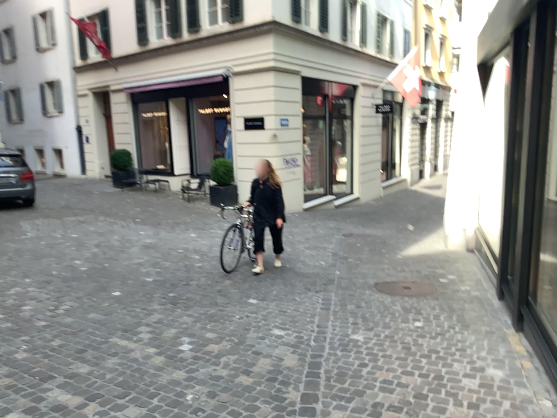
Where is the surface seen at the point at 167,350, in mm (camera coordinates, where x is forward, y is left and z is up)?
(3598, 830, -1104)

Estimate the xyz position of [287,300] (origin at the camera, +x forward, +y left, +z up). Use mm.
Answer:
(4996, -146, -989)

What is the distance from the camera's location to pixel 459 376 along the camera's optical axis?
3.08m

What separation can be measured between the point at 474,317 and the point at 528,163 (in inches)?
57.8

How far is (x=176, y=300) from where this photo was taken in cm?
489

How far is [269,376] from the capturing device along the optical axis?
126 inches

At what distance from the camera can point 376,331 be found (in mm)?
4023

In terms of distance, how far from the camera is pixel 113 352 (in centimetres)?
352

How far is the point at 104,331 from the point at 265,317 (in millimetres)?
1456

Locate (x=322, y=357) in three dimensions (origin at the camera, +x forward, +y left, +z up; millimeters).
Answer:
(3525, -369, -1131)

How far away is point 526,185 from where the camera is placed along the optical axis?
3.73 m

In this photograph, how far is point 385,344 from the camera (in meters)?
3.72

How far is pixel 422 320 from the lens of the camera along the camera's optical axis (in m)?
4.22

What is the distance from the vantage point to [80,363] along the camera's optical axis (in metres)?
3.31

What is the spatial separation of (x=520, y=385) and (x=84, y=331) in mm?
3351
